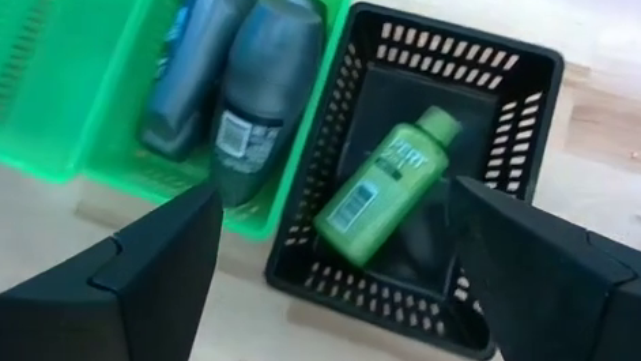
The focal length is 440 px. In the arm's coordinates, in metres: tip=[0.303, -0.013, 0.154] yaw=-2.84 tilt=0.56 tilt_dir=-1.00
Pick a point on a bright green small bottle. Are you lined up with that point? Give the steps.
Bright green small bottle: pixel (385, 187)
Going straight down, the gripper lands at: (364, 205)
Error right in the picture ≈ 0.012 m
Error up in the picture ≈ 0.010 m
Picture right, in the arm's axes = (cos(yaw), sin(yaw)) = (cos(-2.84), sin(-2.84)) = (-0.955, -0.297)
Picture up, in the arm's axes = (-sin(yaw), cos(yaw)) = (0.297, -0.955)
Move = error right × picture right + error up × picture up = 0.012 × (-0.955, -0.297) + 0.010 × (0.297, -0.955) = (-0.008, -0.013) m
Target = tip + move = (0.303, -0.013) + (-0.008, -0.013) = (0.295, -0.026) m
Length of the move = √((-0.008)² + (-0.013)²) = 0.015 m
Lined up (within 0.02 m)? 0.015 < 0.02, so yes
